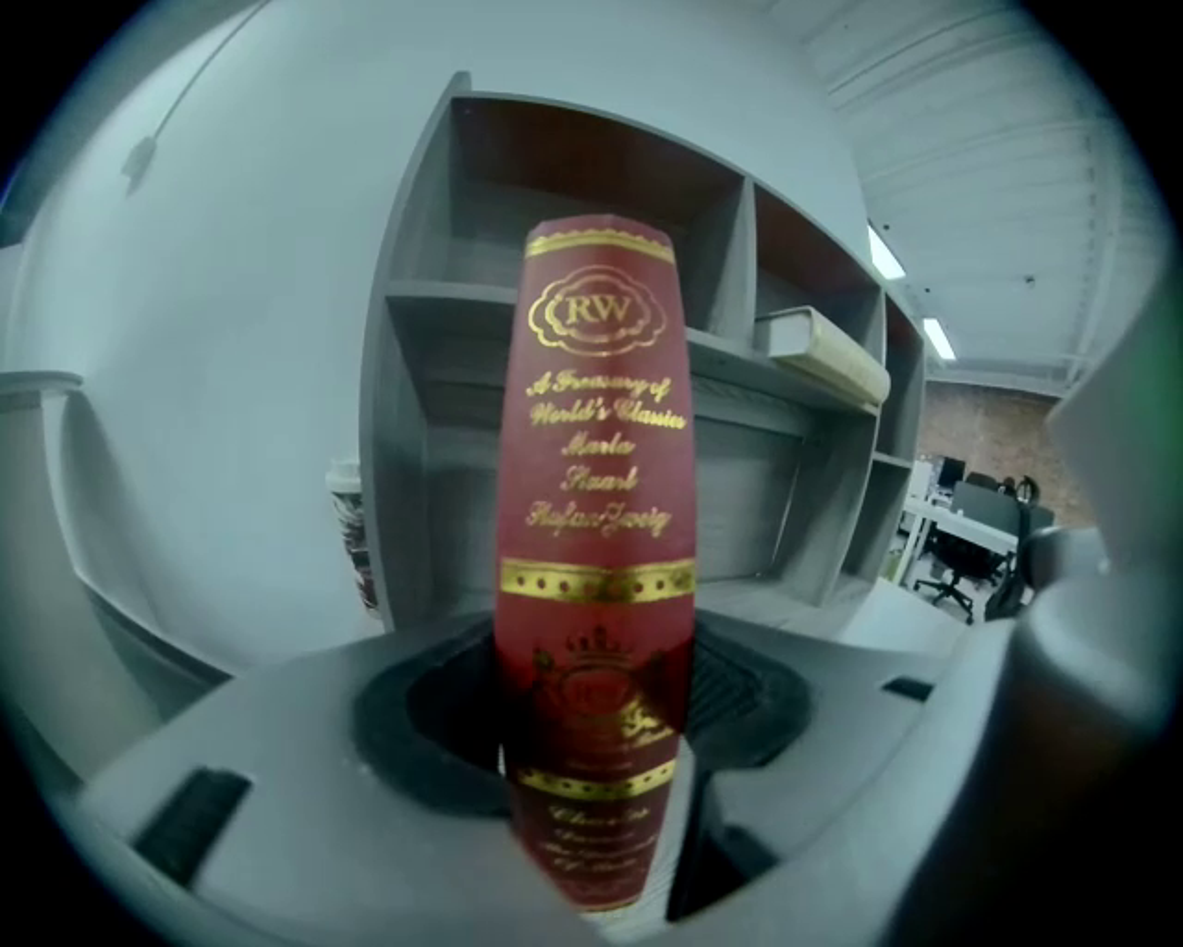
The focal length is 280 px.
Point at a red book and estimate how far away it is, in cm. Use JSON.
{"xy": [594, 622], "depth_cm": 6.0}
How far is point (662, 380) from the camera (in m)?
0.070
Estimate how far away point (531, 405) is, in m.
0.070
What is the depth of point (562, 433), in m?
0.066
